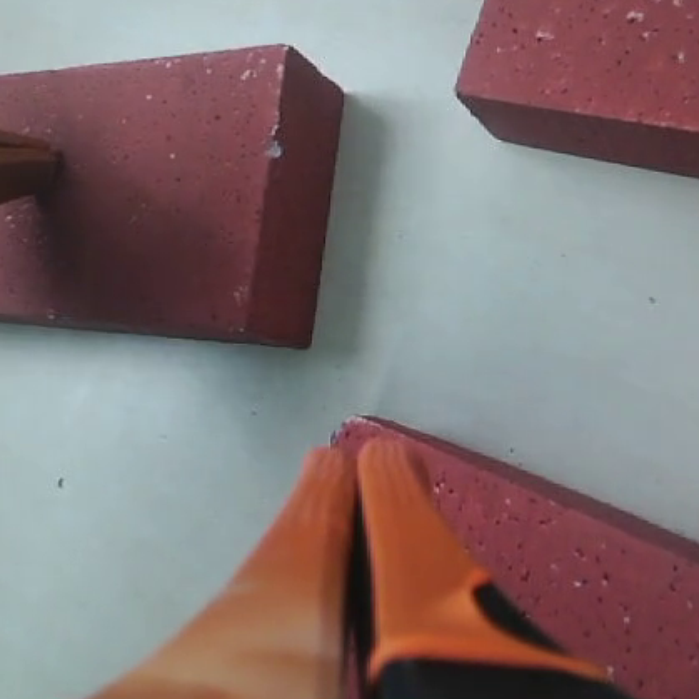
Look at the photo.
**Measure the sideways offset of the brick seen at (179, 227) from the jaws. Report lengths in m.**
It's 0.071 m left.

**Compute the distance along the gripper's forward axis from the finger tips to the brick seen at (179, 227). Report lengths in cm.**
That'd be 21.5 cm.

